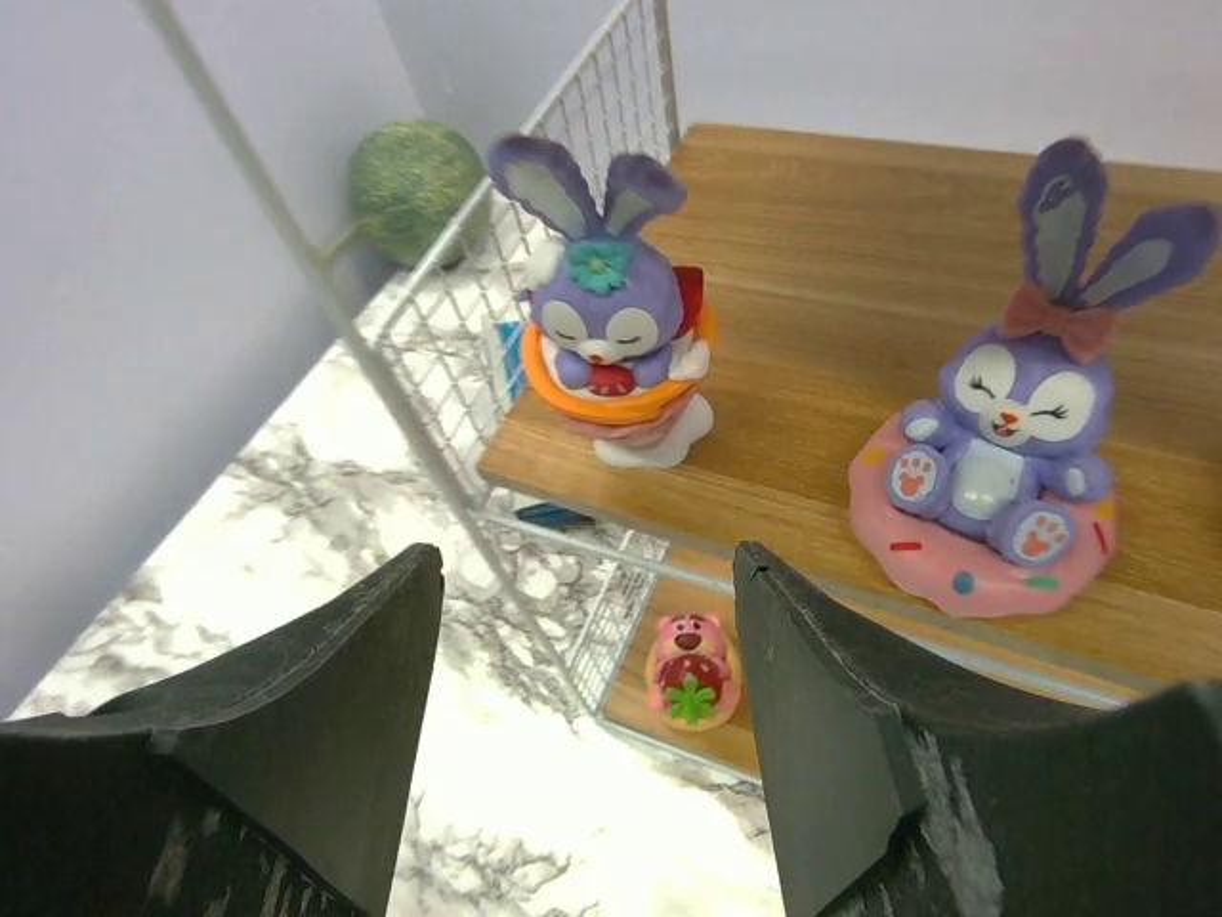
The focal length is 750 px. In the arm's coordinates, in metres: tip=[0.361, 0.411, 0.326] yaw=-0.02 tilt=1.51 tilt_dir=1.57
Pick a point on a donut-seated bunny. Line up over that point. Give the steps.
Donut-seated bunny: pixel (993, 459)
Where the gripper would land: (705, 840)
Error right in the image ≈ 0.089 m
Error up in the image ≈ 0.029 m
Image right, in the arm's axes = (cos(yaw), sin(yaw)) = (cos(-0.02), sin(-0.02)) = (1.000, -0.020)
Image up, in the arm's axes = (-sin(yaw), cos(yaw)) = (0.020, 1.000)
Move = error right · image right + error up · image up = 0.089 · (1.000, -0.020) + 0.029 · (0.020, 1.000) = (0.090, 0.027) m
Goal = tip + move = (0.361, 0.411) + (0.090, 0.027) = (0.451, 0.438) m
Distance to move = √(0.090² + 0.027²) = 0.094 m
Lined up before moving (within 0.02 m)? 0.094 ≥ 0.02, so no
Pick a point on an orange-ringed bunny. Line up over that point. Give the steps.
Orange-ringed bunny: pixel (608, 344)
Where the gripper would land: (705, 840)
Error right in the image ≈ 0.005 m, after correcting for the viewing angle (in raw pixels, the point is left of the landing spot)
Error up in the image ≈ 0.055 m
Image right, in the arm's axes = (cos(yaw), sin(yaw)) = (cos(-0.02), sin(-0.02)) = (1.000, -0.020)
Image up, in the arm's axes = (-sin(yaw), cos(yaw)) = (0.020, 1.000)
Move = error right · image right + error up · image up = 0.005 · (1.000, -0.020) + 0.055 · (0.020, 1.000) = (0.006, 0.055) m
Goal = tip + move = (0.361, 0.411) + (0.006, 0.055) = (0.367, 0.466) m
Distance to move = √(0.006² + 0.055²) = 0.055 m
Lined up before moving (within 0.02 m)? 0.055 ≥ 0.02, so no
